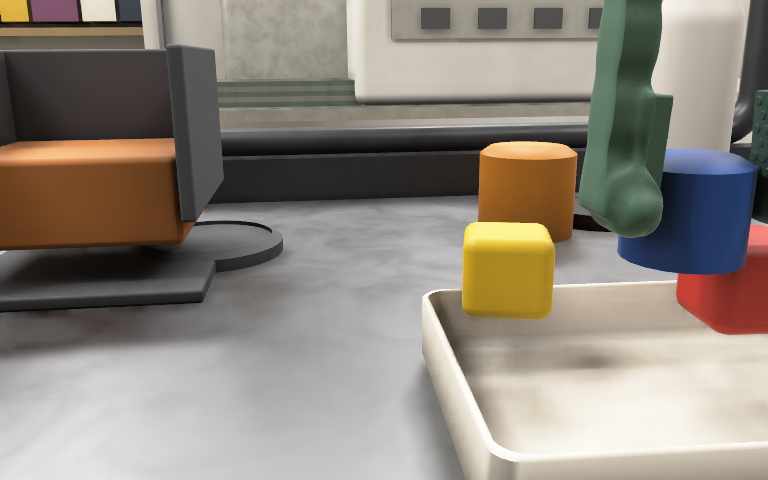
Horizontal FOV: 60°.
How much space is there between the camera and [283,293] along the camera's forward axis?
377mm

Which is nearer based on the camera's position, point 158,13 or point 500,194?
point 500,194

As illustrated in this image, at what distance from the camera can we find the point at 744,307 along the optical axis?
23.2cm

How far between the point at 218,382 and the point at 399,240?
0.234 m

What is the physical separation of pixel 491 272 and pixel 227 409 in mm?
111

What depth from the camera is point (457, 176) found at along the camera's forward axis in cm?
63.8

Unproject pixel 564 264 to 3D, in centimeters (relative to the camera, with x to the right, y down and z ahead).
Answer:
(11.5, 1.6, 42.5)

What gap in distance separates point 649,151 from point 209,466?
0.166m

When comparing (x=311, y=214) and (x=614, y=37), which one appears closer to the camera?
(x=614, y=37)

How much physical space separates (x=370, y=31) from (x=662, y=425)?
2.219m

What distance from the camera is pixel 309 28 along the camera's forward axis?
105.73 inches

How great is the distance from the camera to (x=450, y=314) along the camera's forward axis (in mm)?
291

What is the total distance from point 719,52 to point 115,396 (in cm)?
50.8

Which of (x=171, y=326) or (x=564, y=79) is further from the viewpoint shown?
(x=564, y=79)

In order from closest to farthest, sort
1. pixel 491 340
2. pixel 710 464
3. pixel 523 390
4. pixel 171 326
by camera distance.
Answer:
pixel 710 464, pixel 523 390, pixel 491 340, pixel 171 326

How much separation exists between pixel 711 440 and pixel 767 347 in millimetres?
95

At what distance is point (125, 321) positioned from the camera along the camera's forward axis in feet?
1.108

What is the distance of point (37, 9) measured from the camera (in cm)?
300.7

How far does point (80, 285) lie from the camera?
368mm

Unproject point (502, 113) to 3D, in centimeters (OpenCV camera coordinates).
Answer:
(41.7, -44.6, 235.5)

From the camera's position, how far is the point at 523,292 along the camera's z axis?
249mm

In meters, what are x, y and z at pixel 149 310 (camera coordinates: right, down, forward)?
(-0.124, 0.037, 0.353)

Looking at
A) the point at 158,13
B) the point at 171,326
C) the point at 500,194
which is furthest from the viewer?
the point at 158,13
